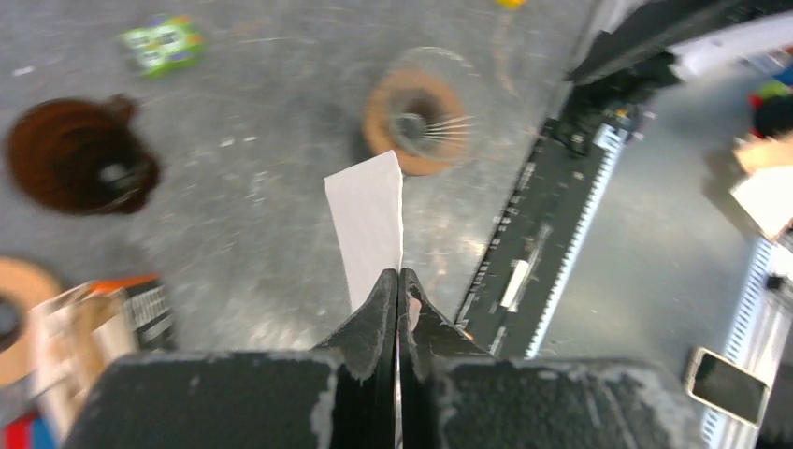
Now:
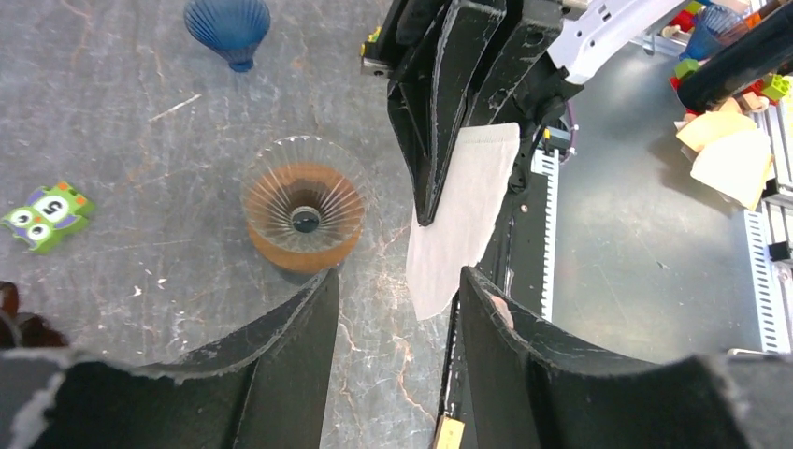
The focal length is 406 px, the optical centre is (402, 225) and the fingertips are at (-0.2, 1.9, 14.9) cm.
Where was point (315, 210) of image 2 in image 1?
[424, 120]
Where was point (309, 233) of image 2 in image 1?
[408, 137]
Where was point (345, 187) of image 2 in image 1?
[460, 111]
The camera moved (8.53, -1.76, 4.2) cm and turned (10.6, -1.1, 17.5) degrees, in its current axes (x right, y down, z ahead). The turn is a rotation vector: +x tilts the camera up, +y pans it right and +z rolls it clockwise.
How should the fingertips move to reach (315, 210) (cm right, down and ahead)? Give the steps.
Match in image 1: (424, 120)
Lens distortion: small
Without the rotation = (424, 120) rotated by (-10.6, 1.1, -17.5) degrees = (410, 193)
Parallax in x = 410 − 315 = 95 px
Pixels from centre = 410 − 402 = 8 px
Depth = (focal length × move right − pixels from centre × move ahead) / parallax = (406 × 8.53 − 8 × 4.2) / 95 = (3463.18 − 33.6) / 95 = 3429.58 / 95 = 36.1 cm
Right of the camera = (x − centre x) × depth / focal length = (315 − 402) × 36.1 / 406 = -7.7 cm
Down from the camera = (y − centre y) × depth / focal length = (210 − 225) × 36.1 / 406 = -1.3 cm
From the fingertips = (right, down, depth) − fingertips = (-7.7, -1.3, 36.1) − (-0.2, 1.9, 14.9) = (-7.5, -3.2, 21.2) cm
Between the fingers? no
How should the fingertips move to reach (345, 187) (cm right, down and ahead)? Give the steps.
Match in image 1: (460, 111)
Lens distortion: small
Without the rotation = (460, 111) rotated by (-10.6, 1.1, -17.5) degrees = (441, 175)
Parallax in x = 441 − 345 = 96 px
Pixels from centre = 441 − 402 = 39 px
Depth = (focal length × move right − pixels from centre × move ahead) / parallax = (406 × 8.53 − 39 × 4.2) / 96 = (3463.18 − 163.8) / 96 = 3299.38 / 96 = 34.4 cm
Right of the camera = (x − centre x) × depth / focal length = (345 − 402) × 34.4 / 406 = -4.8 cm
Down from the camera = (y − centre y) × depth / focal length = (187 − 225) × 34.4 / 406 = -3.2 cm
From the fingertips = (right, down, depth) − fingertips = (-4.8, -3.2, 34.4) − (-0.2, 1.9, 14.9) = (-4.6, -5.1, 19.5) cm
Between the fingers? no
